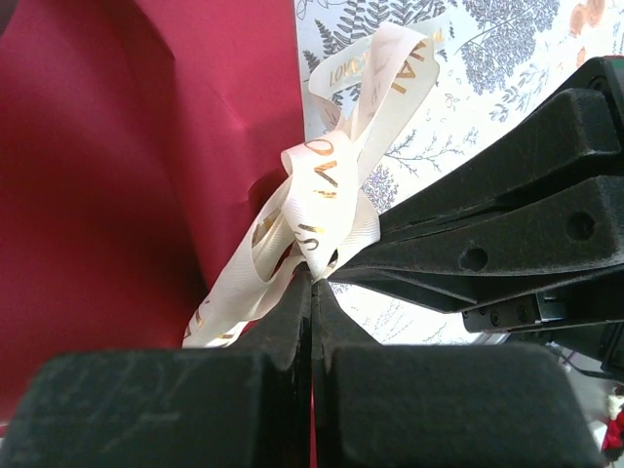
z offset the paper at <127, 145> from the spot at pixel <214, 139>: 34 mm
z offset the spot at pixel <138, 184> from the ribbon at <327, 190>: 66 mm
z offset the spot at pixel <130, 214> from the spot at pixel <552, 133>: 82 mm
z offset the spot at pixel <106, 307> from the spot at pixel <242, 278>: 34 mm
